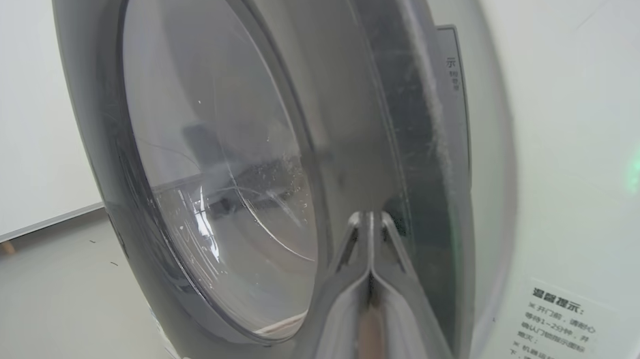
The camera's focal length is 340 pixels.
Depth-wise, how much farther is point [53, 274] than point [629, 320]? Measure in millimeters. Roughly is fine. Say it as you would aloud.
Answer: Seven hundred eighty-one millimetres
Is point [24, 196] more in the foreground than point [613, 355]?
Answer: No
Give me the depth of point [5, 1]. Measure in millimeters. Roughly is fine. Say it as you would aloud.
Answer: Eight hundred six millimetres
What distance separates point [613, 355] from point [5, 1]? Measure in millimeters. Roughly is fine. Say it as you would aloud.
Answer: One thousand one hundred fifty-one millimetres
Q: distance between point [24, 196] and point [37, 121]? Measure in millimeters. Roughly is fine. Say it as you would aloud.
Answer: One hundred ninety-four millimetres
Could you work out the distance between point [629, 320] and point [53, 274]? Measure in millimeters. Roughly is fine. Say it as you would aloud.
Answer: One thousand one hundred thirty-three millimetres
